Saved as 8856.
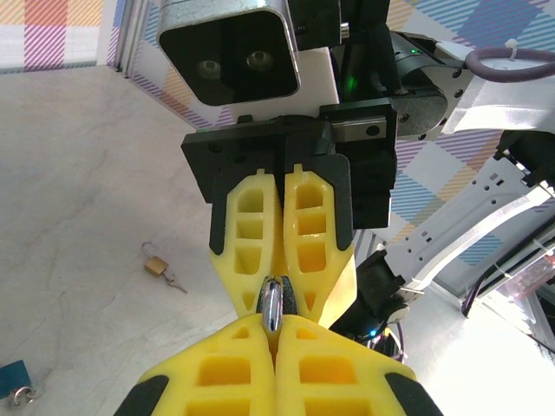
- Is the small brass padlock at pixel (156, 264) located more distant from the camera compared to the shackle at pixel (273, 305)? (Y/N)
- Y
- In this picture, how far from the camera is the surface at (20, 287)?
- About 0.374 m from the camera.
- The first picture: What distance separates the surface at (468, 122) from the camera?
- Depth: 0.263 m.
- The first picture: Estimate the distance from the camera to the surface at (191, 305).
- Looks like 0.458 m.
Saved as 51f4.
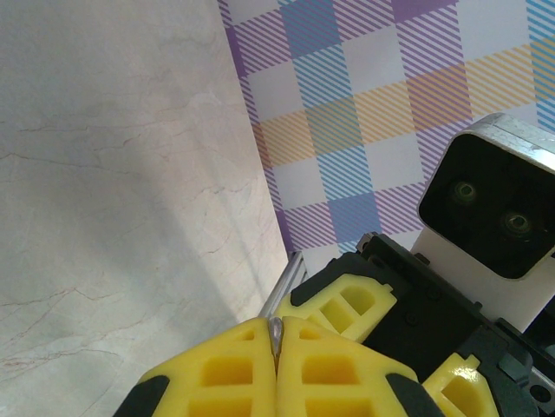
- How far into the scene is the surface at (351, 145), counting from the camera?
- Maybe 0.613 m.
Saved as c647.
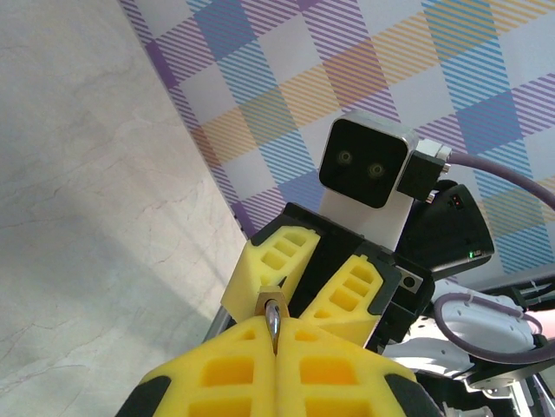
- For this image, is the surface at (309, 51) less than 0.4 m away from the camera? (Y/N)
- N
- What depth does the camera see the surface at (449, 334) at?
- 0.342 m, roughly.
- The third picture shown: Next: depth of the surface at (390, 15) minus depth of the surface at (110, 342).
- The surface at (390, 15) is 0.231 m farther back.
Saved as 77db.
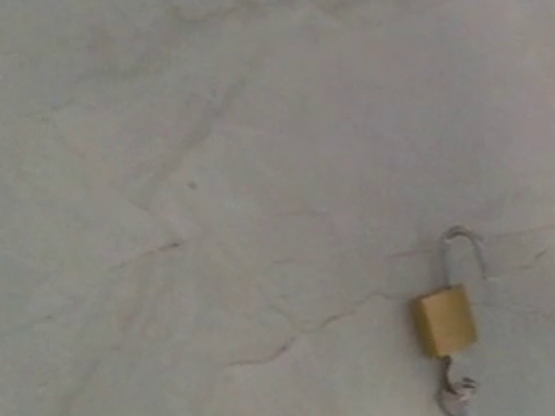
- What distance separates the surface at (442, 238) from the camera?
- About 0.325 m from the camera.
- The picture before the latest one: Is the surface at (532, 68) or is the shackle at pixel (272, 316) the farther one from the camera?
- That would be the surface at (532, 68).
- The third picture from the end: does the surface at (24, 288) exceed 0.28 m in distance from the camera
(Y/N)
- N
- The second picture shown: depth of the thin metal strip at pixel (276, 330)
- It's about 0.082 m away.
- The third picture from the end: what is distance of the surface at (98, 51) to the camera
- 0.267 m from the camera.
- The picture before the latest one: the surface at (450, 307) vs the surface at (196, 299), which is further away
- Farther: the surface at (196, 299)
